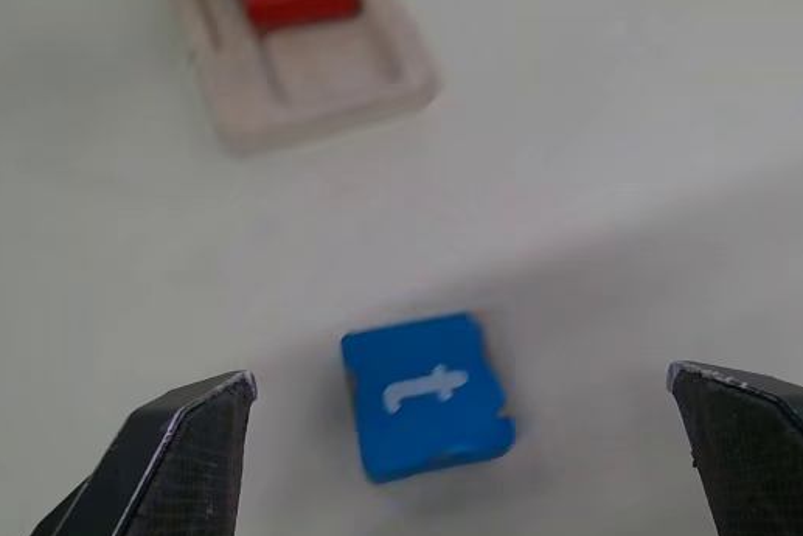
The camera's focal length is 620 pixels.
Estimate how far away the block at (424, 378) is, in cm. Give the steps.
Real span ≈ 3.1 cm
Opposite edges: (412, 321), (444, 469)
Span in the image = √((444 - 412)² + (469 - 321)²) = 151 px
Depth = focal length × real span / span in the image = 620 × 3.1 / 151 = 12.7 cm
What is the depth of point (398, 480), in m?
0.119
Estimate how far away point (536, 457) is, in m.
0.120
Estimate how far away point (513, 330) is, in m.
0.134
